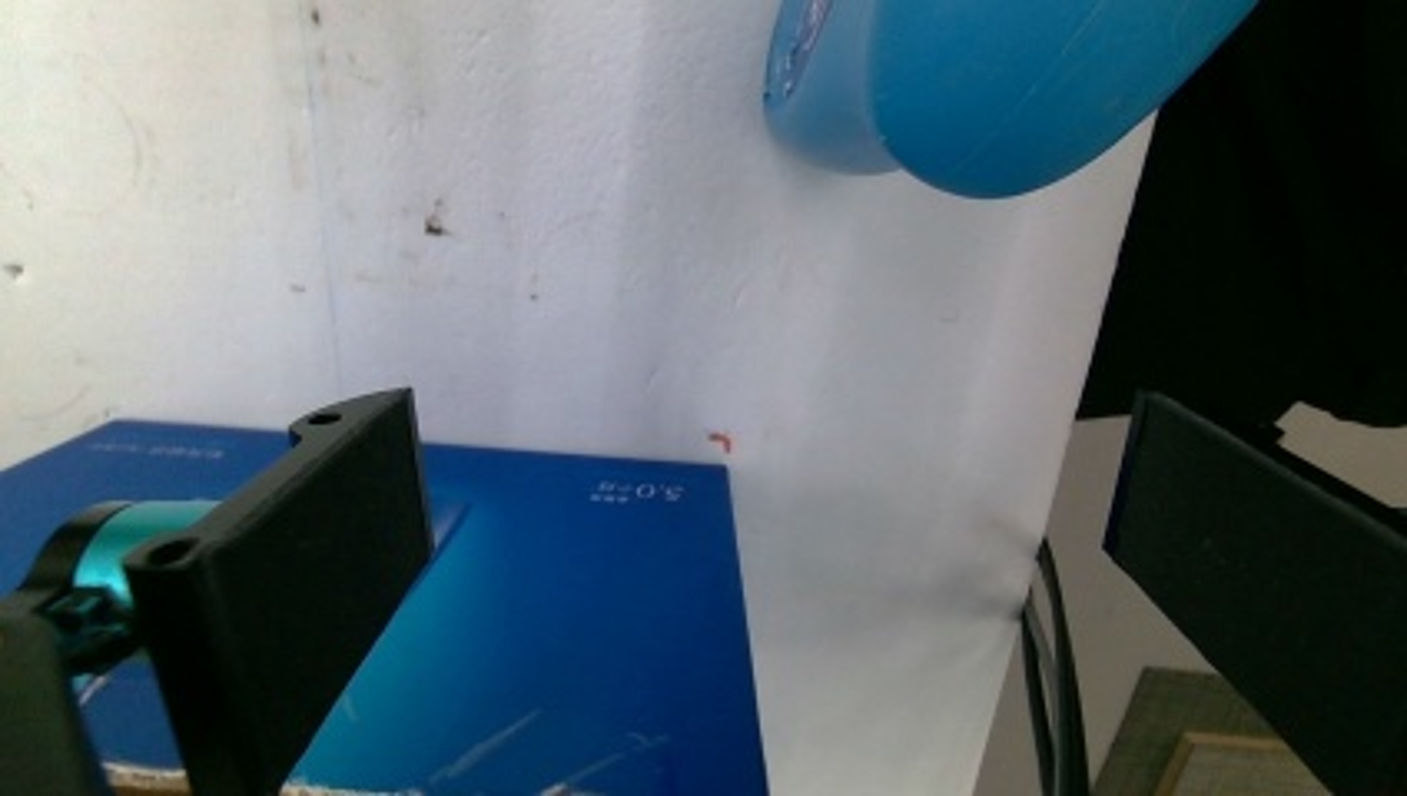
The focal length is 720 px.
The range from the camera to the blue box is 19.2 cm.
